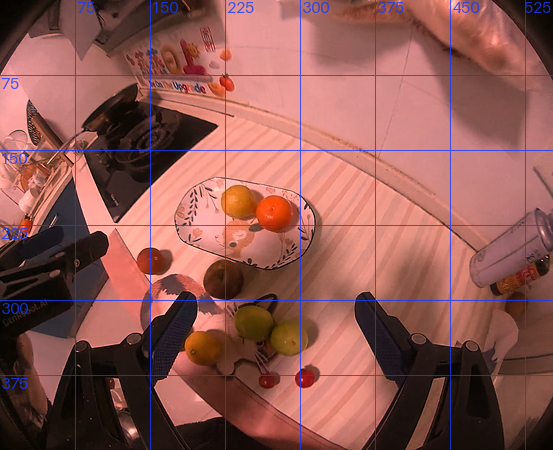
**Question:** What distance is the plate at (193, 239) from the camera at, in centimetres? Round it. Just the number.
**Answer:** 39

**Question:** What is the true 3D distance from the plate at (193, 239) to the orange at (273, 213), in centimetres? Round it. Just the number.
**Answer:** 16

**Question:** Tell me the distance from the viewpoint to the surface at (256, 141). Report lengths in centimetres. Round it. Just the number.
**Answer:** 51

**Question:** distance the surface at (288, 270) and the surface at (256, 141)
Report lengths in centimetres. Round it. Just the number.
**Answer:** 34

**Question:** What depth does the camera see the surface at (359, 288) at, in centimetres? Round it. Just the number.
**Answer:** 34

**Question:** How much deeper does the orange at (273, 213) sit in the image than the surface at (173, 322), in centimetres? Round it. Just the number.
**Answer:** 27

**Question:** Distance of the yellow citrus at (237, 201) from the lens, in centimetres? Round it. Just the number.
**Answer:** 36

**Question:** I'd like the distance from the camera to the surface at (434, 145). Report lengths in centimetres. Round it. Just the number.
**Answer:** 27

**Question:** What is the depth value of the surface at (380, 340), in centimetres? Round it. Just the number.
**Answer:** 8

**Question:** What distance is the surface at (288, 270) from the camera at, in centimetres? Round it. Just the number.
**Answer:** 36

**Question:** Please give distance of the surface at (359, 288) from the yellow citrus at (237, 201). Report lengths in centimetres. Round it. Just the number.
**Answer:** 26

